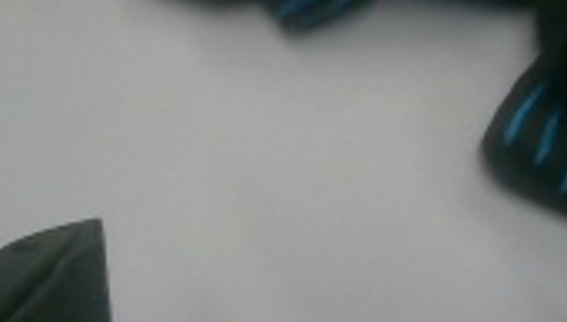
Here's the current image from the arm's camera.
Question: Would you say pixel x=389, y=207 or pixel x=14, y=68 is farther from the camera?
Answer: pixel x=14, y=68

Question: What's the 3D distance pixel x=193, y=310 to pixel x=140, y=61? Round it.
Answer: 10 cm

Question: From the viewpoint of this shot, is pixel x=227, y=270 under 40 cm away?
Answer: yes

